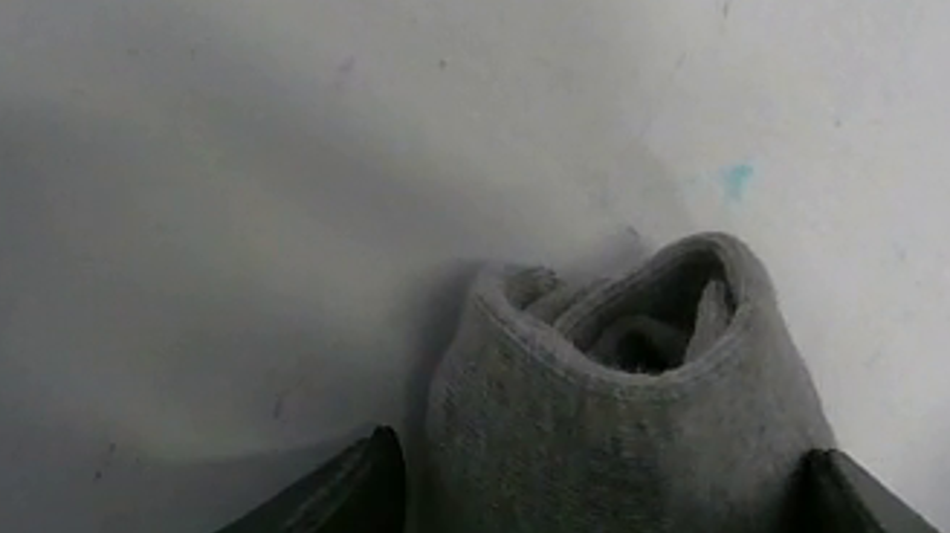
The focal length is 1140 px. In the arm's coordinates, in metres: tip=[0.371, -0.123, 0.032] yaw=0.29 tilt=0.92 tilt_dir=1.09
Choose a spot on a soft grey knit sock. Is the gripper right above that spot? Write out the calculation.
Soft grey knit sock: at (627, 427)
Where the gripper would land: (599, 469)
Gap right in the image ≈ -0.008 m, ignoring height (the point only appears right of the landing spot because of the viewpoint)
Gap up in the image ≈ 0.012 m
Image right, in the arm's axes = (cos(yaw), sin(yaw)) = (cos(0.29), sin(0.29)) = (0.958, 0.286)
Image up, in the arm's axes = (-sin(yaw), cos(yaw)) = (-0.286, 0.958)
Move = gap right · image right + gap up · image up = -0.008 · (0.958, 0.286) + 0.012 · (-0.286, 0.958) = (-0.011, 0.009) m
Goal = tip + move = (0.371, -0.123) + (-0.011, 0.009) = (0.360, -0.114) m
Distance to move = √((-0.011)² + 0.009²) = 0.014 m
Lined up (within 0.02 m)? 0.014 < 0.02, so yes
